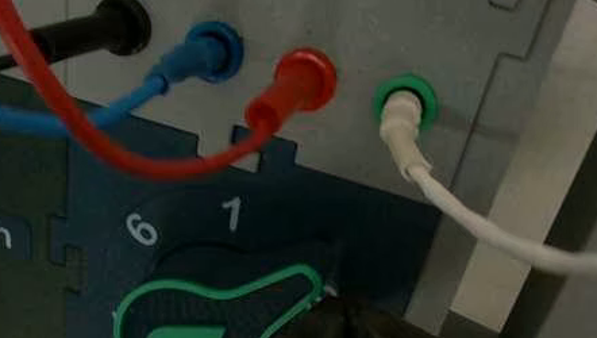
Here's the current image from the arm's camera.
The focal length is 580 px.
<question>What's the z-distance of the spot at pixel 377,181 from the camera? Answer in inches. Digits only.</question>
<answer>5.3</answer>
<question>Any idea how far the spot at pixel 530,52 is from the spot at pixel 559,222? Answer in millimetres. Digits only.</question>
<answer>52</answer>
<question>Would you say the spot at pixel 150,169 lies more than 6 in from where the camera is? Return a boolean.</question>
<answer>false</answer>
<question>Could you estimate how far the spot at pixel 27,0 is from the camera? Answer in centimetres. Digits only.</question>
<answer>14.3</answer>
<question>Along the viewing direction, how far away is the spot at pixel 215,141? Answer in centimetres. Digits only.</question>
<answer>14.2</answer>
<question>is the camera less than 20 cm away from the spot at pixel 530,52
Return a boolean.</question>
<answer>true</answer>
